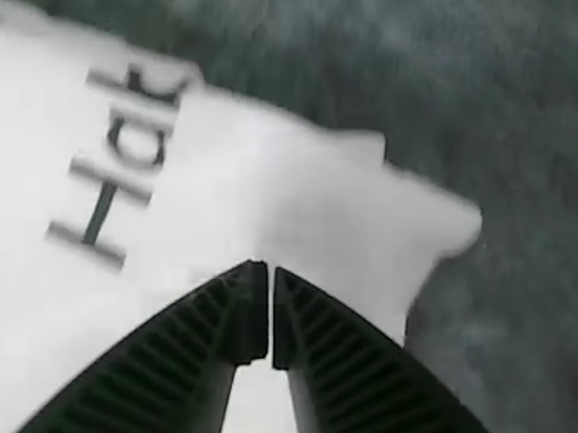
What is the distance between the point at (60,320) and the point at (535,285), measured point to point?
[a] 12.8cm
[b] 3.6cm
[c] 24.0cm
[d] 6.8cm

[a]

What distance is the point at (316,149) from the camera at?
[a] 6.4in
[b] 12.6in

[a]

